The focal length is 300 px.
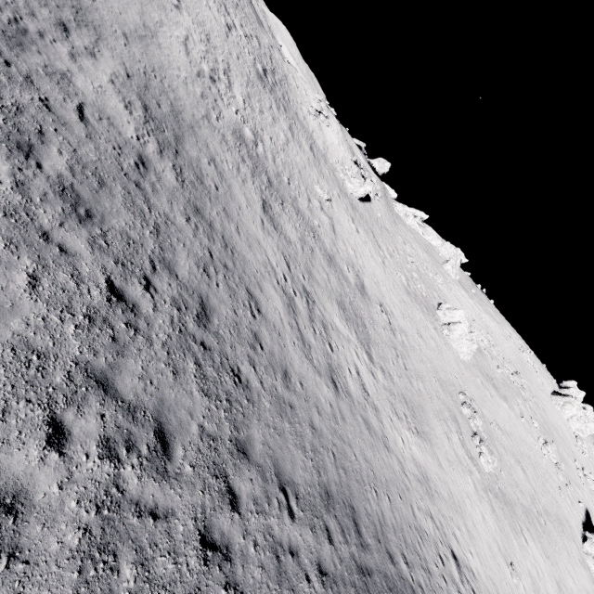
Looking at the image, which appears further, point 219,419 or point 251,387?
point 251,387

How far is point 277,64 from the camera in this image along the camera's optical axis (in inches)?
1371

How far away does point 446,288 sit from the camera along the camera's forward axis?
45375mm

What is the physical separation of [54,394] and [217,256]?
24.4 ft

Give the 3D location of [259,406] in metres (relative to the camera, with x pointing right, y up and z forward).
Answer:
(-1.19, -3.48, 9.40)

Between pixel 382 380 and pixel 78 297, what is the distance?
1762 centimetres

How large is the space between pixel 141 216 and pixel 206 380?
17.8 ft

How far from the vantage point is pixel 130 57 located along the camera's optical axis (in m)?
13.0

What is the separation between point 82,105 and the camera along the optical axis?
938 centimetres

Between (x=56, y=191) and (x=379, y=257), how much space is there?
1171 inches

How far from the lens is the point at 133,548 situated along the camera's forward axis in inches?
196

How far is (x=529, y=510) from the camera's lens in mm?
25500

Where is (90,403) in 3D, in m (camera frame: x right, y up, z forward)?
(-3.86, -1.99, 5.55)

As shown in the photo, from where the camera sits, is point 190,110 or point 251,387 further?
point 190,110

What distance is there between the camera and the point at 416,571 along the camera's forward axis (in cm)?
1226

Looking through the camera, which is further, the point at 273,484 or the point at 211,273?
the point at 211,273

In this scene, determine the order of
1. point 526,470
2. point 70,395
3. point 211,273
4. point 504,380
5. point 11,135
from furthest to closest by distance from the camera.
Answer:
point 504,380 → point 526,470 → point 211,273 → point 11,135 → point 70,395

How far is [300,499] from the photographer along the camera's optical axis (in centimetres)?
884

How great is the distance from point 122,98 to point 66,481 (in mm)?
12707

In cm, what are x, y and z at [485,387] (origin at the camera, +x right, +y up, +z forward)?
(2128, -1020, 3347)

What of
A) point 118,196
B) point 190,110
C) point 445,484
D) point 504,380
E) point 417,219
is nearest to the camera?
point 118,196

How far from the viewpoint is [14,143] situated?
6.87m

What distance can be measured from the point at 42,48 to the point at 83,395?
10.8 metres
